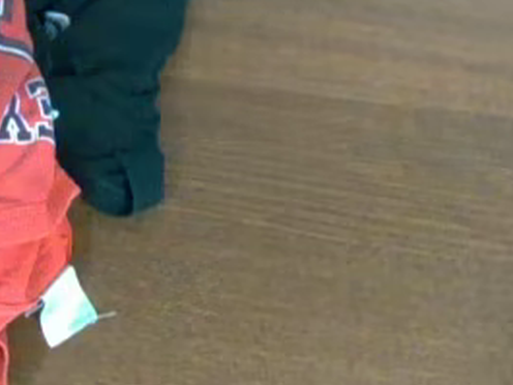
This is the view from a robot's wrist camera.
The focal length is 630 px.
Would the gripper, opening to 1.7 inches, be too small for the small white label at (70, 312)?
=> no
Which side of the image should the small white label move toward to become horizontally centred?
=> right
